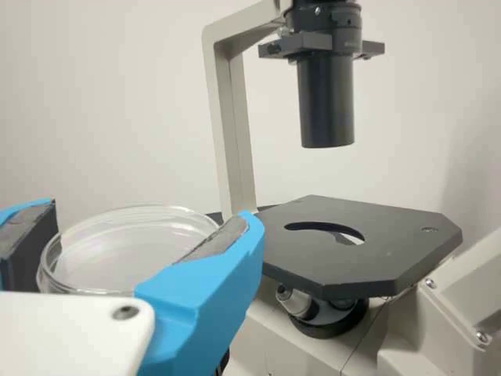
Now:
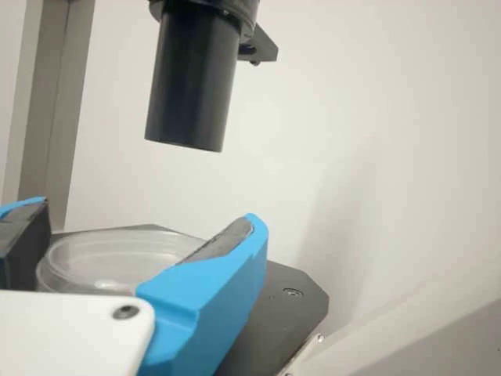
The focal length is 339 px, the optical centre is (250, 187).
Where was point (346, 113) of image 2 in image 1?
[465, 113]
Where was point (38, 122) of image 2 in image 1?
[234, 174]
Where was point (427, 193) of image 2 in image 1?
out of view
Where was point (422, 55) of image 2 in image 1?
out of view
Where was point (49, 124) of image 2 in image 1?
[240, 174]
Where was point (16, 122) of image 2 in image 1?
[222, 177]
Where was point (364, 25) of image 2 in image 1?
[467, 34]
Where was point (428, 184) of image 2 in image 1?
out of view
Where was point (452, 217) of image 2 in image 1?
out of view
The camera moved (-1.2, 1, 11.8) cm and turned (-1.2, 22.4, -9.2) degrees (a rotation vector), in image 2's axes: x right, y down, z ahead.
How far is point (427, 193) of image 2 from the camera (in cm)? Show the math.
Same point in image 1: out of view, so can't triangulate
Depth by eye ≈ 36.1 cm
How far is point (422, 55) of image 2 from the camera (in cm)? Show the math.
Same point in image 1: out of view, so can't triangulate
Depth by eye ≈ 35.1 cm
